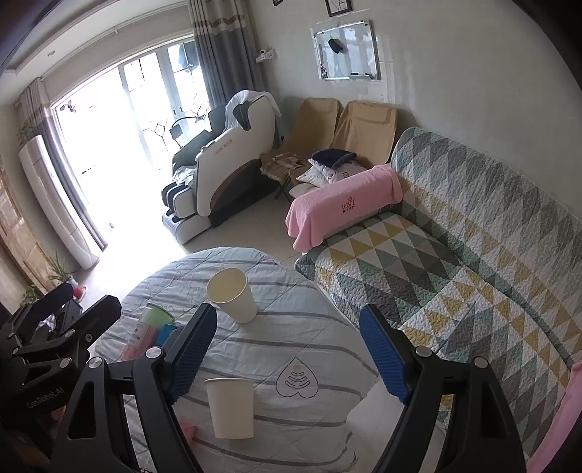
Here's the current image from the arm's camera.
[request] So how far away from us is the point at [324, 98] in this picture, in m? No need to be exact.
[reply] 1.54 m from the camera.
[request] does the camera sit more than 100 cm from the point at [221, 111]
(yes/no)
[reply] yes
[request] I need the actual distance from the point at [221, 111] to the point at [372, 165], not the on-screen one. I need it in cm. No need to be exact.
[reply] Just about 167 cm.
